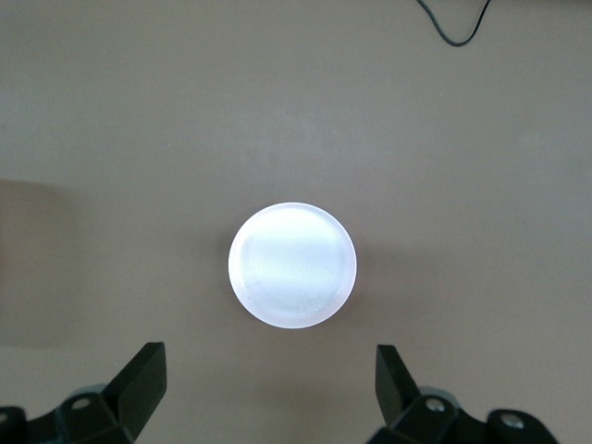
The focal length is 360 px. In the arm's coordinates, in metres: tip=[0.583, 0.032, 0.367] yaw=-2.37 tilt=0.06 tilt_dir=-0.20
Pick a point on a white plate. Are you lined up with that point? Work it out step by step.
White plate: at (292, 253)
Where the gripper would land: (296, 247)
Offset right in the picture ≈ -0.007 m
Offset up in the picture ≈ -0.009 m
Picture right, in the arm's axes = (cos(yaw), sin(yaw)) = (cos(-2.37), sin(-2.37)) = (-0.717, -0.697)
Picture up, in the arm's axes = (-sin(yaw), cos(yaw)) = (0.697, -0.717)
Move = offset right × picture right + offset up × picture up = -0.007 × (-0.717, -0.697) + (-0.009) × (0.697, -0.717) = (-0.001, 0.011) m
New position = tip + move = (0.583, 0.032) + (-0.001, 0.011) = (0.582, 0.043) m
Length of the move = √((-0.001)² + 0.011²) = 0.011 m
Lined up (within 0.02 m)? 0.011 < 0.02, so yes
